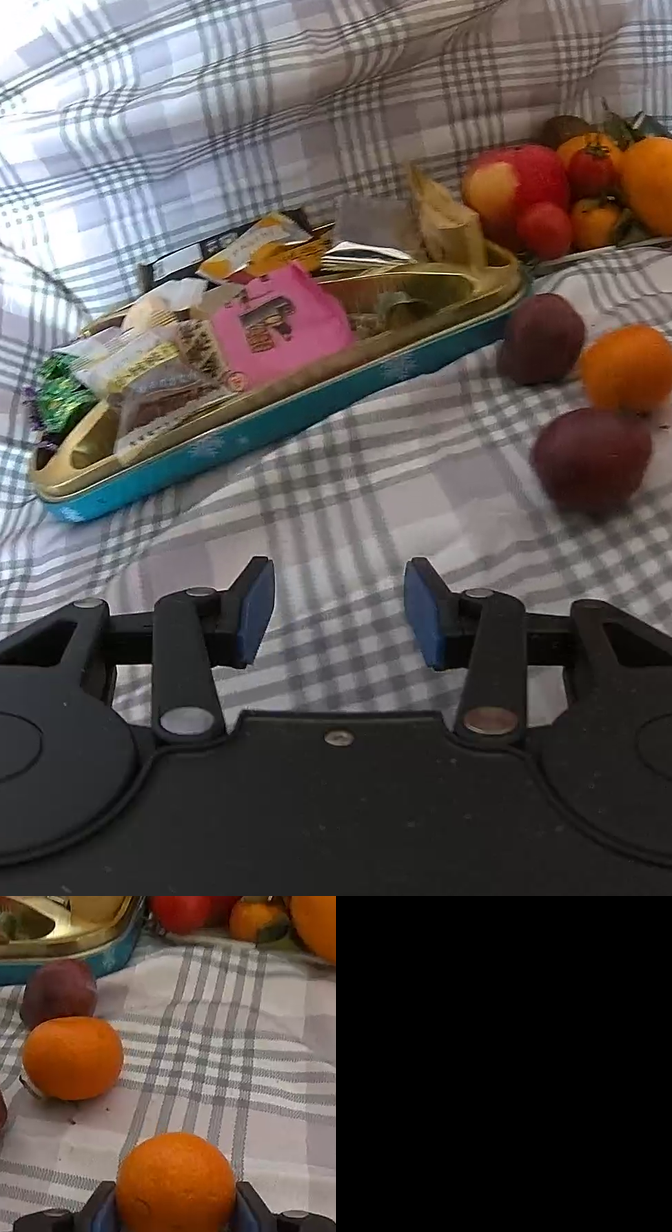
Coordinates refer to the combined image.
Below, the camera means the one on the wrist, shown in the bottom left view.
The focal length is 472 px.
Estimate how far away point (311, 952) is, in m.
0.263
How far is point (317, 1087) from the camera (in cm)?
20.5
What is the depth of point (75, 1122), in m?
0.194
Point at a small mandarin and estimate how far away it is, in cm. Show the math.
Pixel: (175, 1189)
Endpoints: (115, 1188), (235, 1193)
Size in pixels = √((235 − 115)² + (1193 − 1188)²) = 120 px
Physical size ≈ 3.4 cm
Depth = focal length × physical size ÷ size in pixels = 472 × 3.4 ÷ 120 = 13.4 cm
